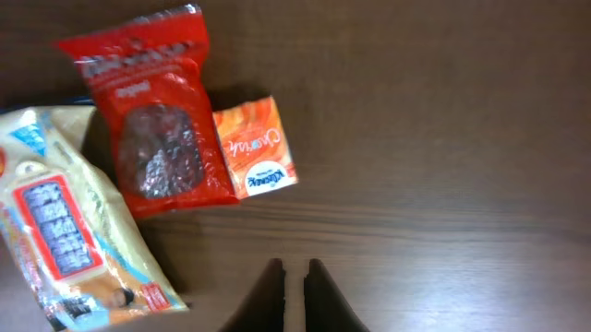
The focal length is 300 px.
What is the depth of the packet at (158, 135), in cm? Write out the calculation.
Real size ≈ 15.8 cm
Edge pixels: (128, 23), (179, 209)
Size in pixels = √((179 − 128)² + (209 − 23)²) = 193 px
Distance = focal length × real size / size in pixels = 300 × 15.8 / 193 = 24.6 cm
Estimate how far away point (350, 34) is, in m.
0.266
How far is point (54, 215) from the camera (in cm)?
25.1
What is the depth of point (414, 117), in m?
0.271
